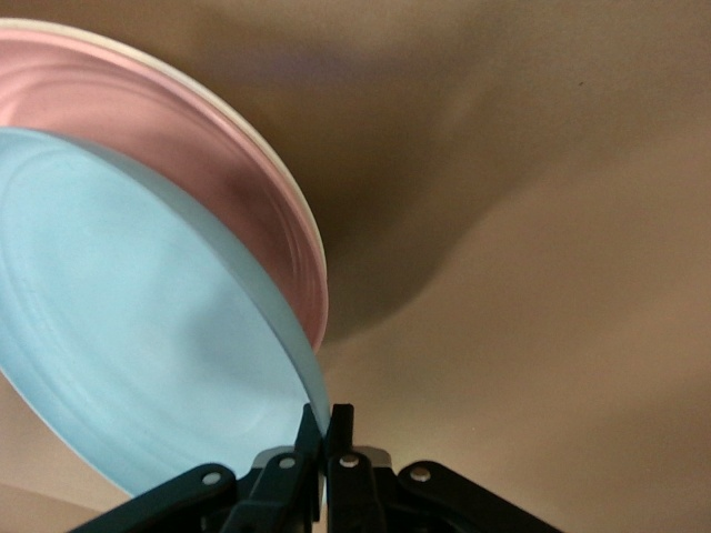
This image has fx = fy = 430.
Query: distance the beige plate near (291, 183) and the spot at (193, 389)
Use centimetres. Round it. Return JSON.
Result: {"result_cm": 11}
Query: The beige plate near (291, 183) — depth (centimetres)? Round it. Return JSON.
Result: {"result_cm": 17}
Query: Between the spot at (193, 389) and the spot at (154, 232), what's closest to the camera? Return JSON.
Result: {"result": "spot at (154, 232)"}
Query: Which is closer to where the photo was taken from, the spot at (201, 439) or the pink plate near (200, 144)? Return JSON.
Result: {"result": "pink plate near (200, 144)"}
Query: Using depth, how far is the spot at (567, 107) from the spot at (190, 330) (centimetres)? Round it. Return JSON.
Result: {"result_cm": 17}
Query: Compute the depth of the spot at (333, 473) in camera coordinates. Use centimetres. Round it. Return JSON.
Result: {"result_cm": 11}
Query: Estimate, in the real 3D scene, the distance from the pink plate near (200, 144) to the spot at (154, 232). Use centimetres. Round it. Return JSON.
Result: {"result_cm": 4}
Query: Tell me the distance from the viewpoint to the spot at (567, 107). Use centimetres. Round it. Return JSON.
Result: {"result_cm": 15}
